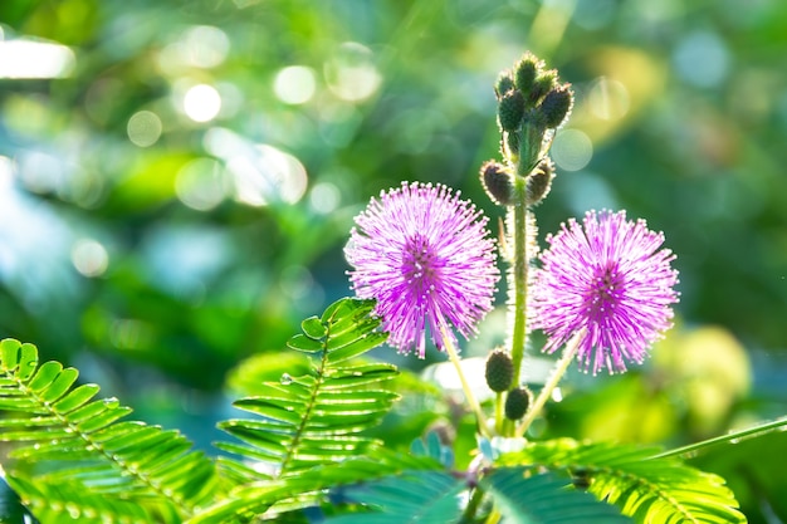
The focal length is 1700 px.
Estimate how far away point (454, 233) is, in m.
0.199
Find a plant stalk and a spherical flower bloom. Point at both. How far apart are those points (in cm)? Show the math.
Plant stalk: at (519, 279), depth ≈ 19.7 cm
Spherical flower bloom: at (423, 263), depth ≈ 19.6 cm
Difference in the image plane ≈ 1.1 cm
Depth difference = 19.7 - 19.6 = 0.1 cm
Total distance = sqrt(difference in the image plane^2 + depth difference^2) = sqrt(1.1^2 + 0.1^2) = 1.1 cm
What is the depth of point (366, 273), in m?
0.198
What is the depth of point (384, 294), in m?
0.195
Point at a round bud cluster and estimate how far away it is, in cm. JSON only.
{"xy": [532, 96], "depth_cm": 19.7}
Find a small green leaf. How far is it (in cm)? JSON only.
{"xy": [356, 347], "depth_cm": 19.3}
